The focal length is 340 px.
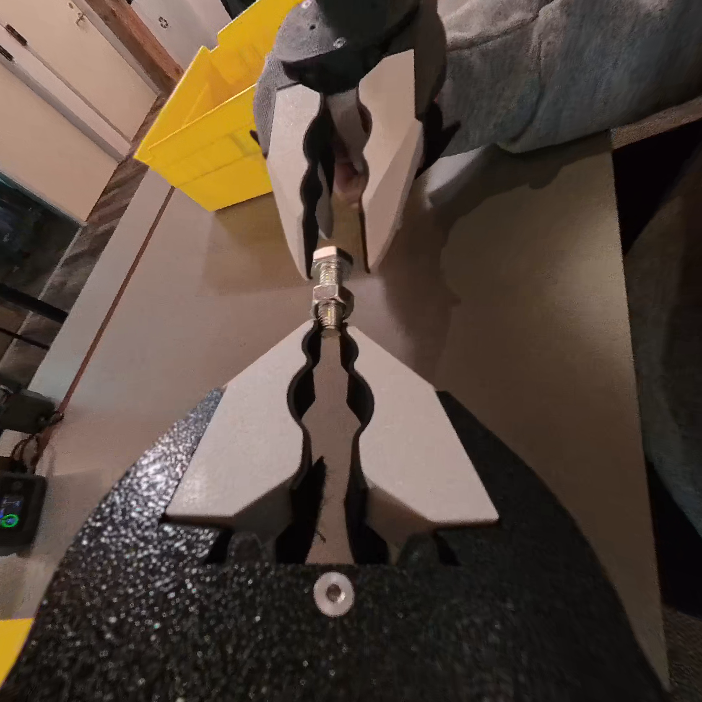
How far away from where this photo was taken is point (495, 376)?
195 millimetres

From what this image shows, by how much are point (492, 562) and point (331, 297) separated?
9.6 centimetres

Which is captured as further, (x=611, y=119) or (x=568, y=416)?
(x=611, y=119)

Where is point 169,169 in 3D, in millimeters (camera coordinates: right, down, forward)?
(-215, -210, 388)

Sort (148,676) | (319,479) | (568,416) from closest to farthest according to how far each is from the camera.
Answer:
(148,676) → (568,416) → (319,479)

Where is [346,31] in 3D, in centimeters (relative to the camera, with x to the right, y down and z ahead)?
(-0.4, -15.2, 16.6)

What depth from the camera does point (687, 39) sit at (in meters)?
0.200

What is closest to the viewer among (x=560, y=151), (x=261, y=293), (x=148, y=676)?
(x=148, y=676)

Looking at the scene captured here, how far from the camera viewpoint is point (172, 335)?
0.377 metres

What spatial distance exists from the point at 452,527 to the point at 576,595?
2.0cm

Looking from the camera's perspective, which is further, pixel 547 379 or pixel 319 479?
pixel 319 479

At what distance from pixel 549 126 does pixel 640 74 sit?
4.6 cm

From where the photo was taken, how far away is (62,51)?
130.62 inches

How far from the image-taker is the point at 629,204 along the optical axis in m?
0.275

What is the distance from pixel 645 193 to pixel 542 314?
0.164m

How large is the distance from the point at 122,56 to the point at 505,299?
5678 mm

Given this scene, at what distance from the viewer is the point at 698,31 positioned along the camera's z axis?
0.650 feet

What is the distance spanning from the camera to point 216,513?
6.1cm

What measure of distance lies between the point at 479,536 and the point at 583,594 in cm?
1.6

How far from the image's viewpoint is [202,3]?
3308 millimetres

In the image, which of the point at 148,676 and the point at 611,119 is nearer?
the point at 148,676

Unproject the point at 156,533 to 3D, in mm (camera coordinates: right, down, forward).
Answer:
(-36, 33, 58)

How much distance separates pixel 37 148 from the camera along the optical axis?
3.116 meters
